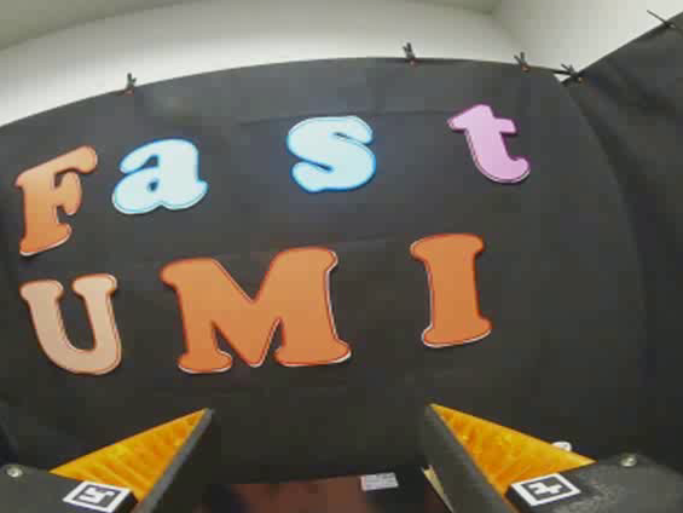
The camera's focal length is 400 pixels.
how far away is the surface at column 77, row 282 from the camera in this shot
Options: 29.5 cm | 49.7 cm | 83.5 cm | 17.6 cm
83.5 cm
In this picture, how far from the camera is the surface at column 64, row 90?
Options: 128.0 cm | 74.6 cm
128.0 cm
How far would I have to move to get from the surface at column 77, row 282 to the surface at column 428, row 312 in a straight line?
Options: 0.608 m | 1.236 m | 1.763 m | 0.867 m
0.867 m
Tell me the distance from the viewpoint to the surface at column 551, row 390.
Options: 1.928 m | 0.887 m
0.887 m
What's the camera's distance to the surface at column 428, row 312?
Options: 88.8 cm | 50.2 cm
88.8 cm
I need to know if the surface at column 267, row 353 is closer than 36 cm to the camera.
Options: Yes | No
No
